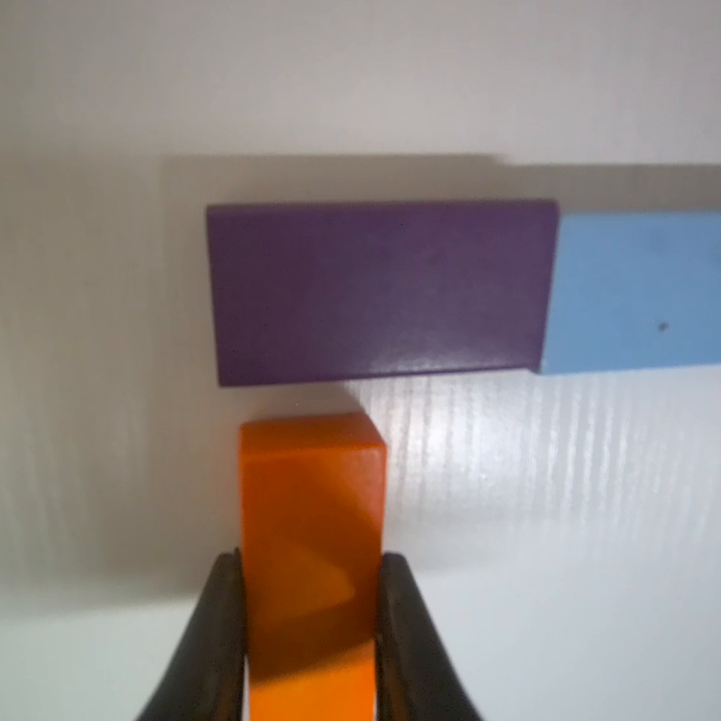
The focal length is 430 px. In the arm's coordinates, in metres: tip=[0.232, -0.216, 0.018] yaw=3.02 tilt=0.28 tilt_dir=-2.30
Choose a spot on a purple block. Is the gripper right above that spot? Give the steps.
Purple block: pixel (353, 291)
Where the gripper would land: (312, 577)
Error right in the picture: about 0.006 m
Error up in the picture: about 0.061 m
Picture right, in the arm's axes = (cos(yaw), sin(yaw)) = (cos(3.02), sin(3.02)) = (-0.993, 0.121)
Picture up, in the arm's axes = (-sin(yaw), cos(yaw)) = (-0.121, -0.993)
Move = error right * picture right + error up * picture up = 0.006 * (-0.993, 0.121) + 0.061 * (-0.121, -0.993) = (-0.013, -0.060) m
New position = tip + move = (0.232, -0.216) + (-0.013, -0.060) = (0.219, -0.276) m
Length of the move = sqrt((-0.013)^2 + (-0.060)^2) = 0.061 m
Lined up (within 0.02 m)? 0.061 >= 0.02, so no
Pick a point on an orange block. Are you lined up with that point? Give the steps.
Orange block: pixel (310, 462)
Where the gripper would land: (312, 577)
Error right in the picture: about -0.002 m
Error up in the picture: about 0.031 m
Picture right, in the arm's axes = (cos(yaw), sin(yaw)) = (cos(3.02), sin(3.02)) = (-0.993, 0.121)
Picture up, in the arm's axes = (-sin(yaw), cos(yaw)) = (-0.121, -0.993)
Move = error right * picture right + error up * picture up = -0.002 * (-0.993, 0.121) + 0.031 * (-0.121, -0.993) = (-0.002, -0.031) m
New position = tip + move = (0.232, -0.216) + (-0.002, -0.031) = (0.230, -0.247) m
Length of the move = sqrt((-0.002)^2 + (-0.031)^2) = 0.031 m
Lined up (within 0.02 m)? 0.031 >= 0.02, so no
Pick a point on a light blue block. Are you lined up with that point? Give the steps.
Light blue block: pixel (675, 288)
Where the gripper would land: (312, 577)
Error right in the picture: about 0.065 m
Error up in the picture: about 0.060 m
Picture right, in the arm's axes = (cos(yaw), sin(yaw)) = (cos(3.02), sin(3.02)) = (-0.993, 0.121)
Picture up, in the arm's axes = (-sin(yaw), cos(yaw)) = (-0.121, -0.993)
Move = error right * picture right + error up * picture up = 0.065 * (-0.993, 0.121) + 0.060 * (-0.121, -0.993) = (-0.072, -0.052) m
New position = tip + move = (0.232, -0.216) + (-0.072, -0.052) = (0.160, -0.268) m
Length of the move = sqrt((-0.072)^2 + (-0.052)^2) = 0.089 m
Lined up (within 0.02 m)? 0.089 >= 0.02, so no
